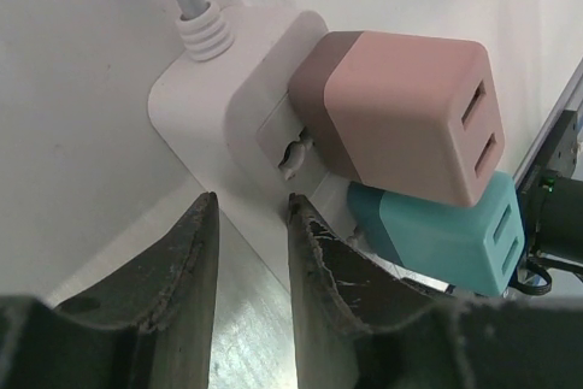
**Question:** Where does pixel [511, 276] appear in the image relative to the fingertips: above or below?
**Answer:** Below

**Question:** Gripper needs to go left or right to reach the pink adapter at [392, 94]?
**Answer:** Right

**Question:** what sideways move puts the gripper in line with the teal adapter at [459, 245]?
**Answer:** 5.9cm to the right

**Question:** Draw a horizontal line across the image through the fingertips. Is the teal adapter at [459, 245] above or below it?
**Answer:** Below

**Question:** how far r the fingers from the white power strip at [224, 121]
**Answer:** 3.2cm

